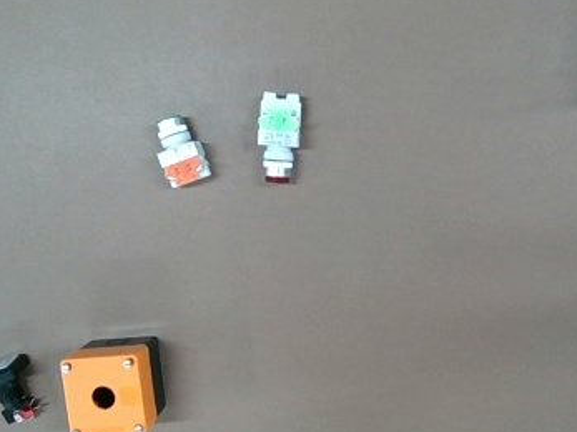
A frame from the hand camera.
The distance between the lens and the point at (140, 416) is 23.9 in.
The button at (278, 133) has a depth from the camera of 23.7 in.
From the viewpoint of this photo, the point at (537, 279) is 24.2 in away.
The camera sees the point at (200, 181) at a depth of 25.2 in.
